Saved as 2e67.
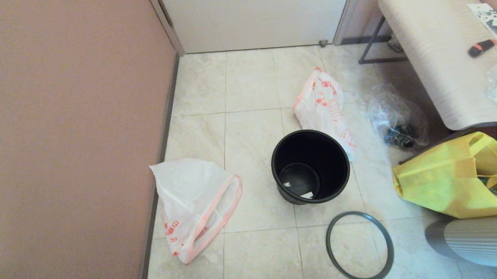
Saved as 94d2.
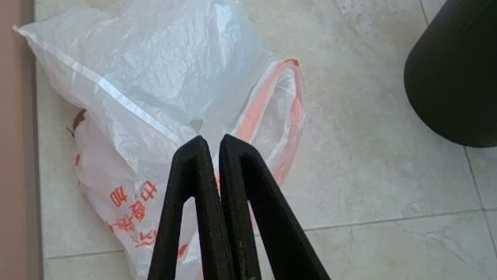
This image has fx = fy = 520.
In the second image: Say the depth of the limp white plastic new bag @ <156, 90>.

567 mm

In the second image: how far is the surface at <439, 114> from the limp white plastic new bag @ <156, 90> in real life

407 mm

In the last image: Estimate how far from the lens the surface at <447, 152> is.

785 mm

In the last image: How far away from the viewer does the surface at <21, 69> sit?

639 mm

